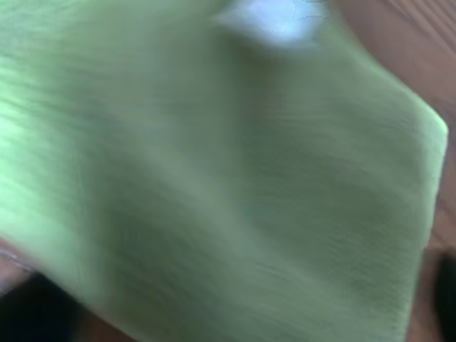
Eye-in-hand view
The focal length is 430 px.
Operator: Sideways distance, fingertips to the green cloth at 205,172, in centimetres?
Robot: It comes to 1.5 cm to the left.
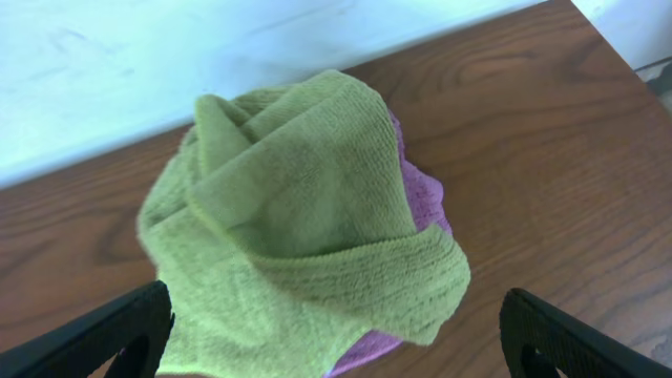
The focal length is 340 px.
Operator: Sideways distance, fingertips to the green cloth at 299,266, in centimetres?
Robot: It comes to 1.4 cm to the left.
